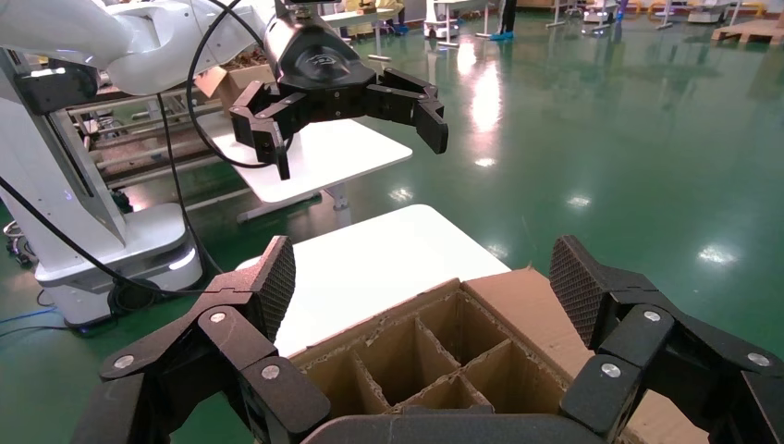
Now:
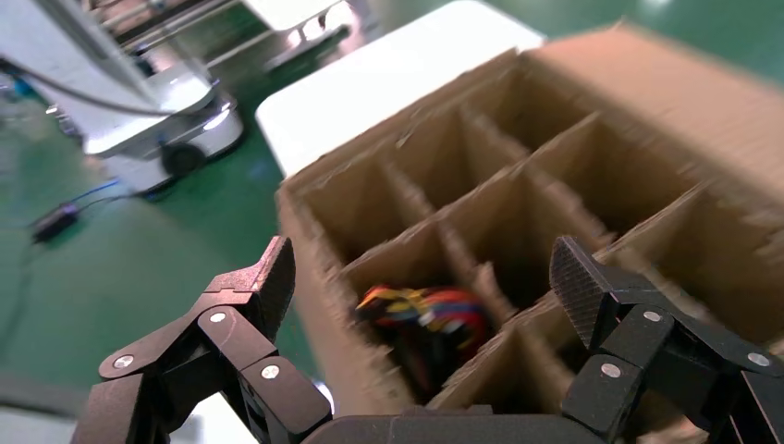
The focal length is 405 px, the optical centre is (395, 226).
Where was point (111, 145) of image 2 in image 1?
[64, 275]
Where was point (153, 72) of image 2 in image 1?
[129, 207]
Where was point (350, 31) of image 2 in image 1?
[322, 198]
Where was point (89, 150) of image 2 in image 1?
[38, 276]
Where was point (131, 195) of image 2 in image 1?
[63, 327]
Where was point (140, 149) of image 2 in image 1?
[92, 281]
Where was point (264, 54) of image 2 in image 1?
[239, 206]
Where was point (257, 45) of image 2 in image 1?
[234, 198]
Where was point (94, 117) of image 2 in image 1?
[56, 244]
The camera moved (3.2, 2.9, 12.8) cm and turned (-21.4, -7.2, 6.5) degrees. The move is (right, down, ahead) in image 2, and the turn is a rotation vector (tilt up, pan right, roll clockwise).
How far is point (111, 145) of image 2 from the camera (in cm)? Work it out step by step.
Same point in image 1: (64, 275)
Lens distortion: small
With the camera's turn undone = (64, 275) rotated by (21.4, 7.2, -6.5) degrees = (138, 156)
Parallax in x = 138 - 111 = 27 px
Pixels from centre = 138 - 395 = -257 px
Depth = (focal length * move right - pixels from centre * move ahead) / parallax = (405 * 3.2 - (-257) * 12.8) / 27 = (1296 - (-3289.6)) / 27 = 4585.6 / 27 = 169.8 cm
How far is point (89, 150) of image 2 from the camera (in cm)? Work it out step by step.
Same point in image 1: (38, 276)
Lens distortion: small
With the camera's turn undone = (38, 276) rotated by (21.4, 7.2, -6.5) degrees = (117, 160)
Parallax in x = 117 - 89 = 28 px
Pixels from centre = 117 - 395 = -278 px
Depth = (focal length * move right - pixels from centre * move ahead) / parallax = (405 * 3.2 - (-278) * 12.8) / 28 = (1296 - (-3558.4)) / 28 = 4854.4 / 28 = 173.4 cm
